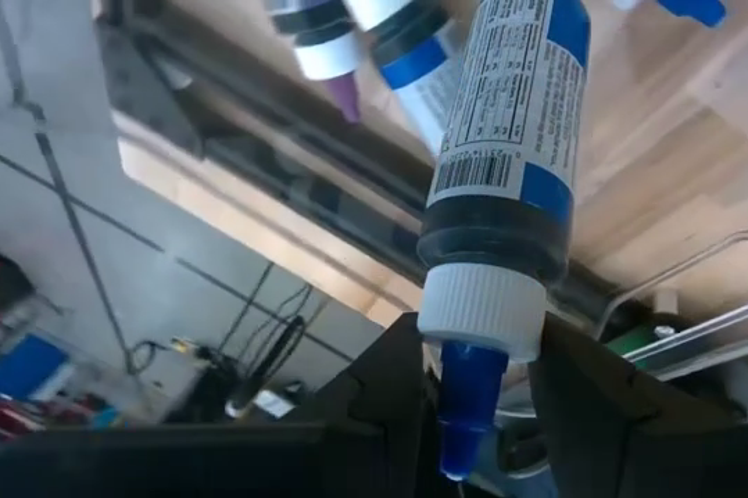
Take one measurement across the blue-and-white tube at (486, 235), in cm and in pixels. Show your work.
True span ≈ 3.1 cm
Edges: (423, 227), (568, 247)
Span in pixels = √((568 − 423)² + (247 − 227)²) = 146 px
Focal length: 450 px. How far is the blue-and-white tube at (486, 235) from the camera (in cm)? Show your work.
Distance = focal length × true span ÷ span in pixels = 450 × 3.1 ÷ 146 = 9.6 cm
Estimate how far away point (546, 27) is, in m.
0.107
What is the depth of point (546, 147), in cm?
9.8
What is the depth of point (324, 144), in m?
0.255
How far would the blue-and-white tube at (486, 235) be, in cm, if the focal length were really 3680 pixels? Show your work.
Distance = focal length × true span ÷ span in pixels = 3680 × 3.1 ÷ 146 = 78.1 cm
